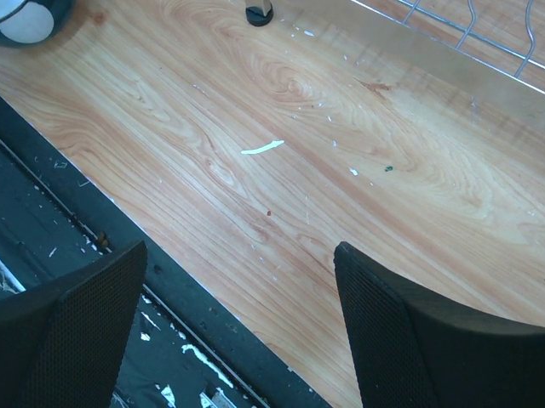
What's the depth to the spot at pixel (485, 287)?
Answer: 24.9 centimetres.
Tell me how far into the scene the spot at pixel (446, 392) sits, measured from the camera.
Answer: 6.6 centimetres.
Which is nearer to us in this shot, the spot at pixel (322, 348) or the spot at pixel (83, 229)?
Answer: The spot at pixel (322, 348).
What's the distance between the spot at pixel (446, 392) and the spot at pixel (219, 274)?
Answer: 21.5 centimetres.
How much distance separates the camera from the spot at pixel (243, 296)?
Answer: 26.3 centimetres.
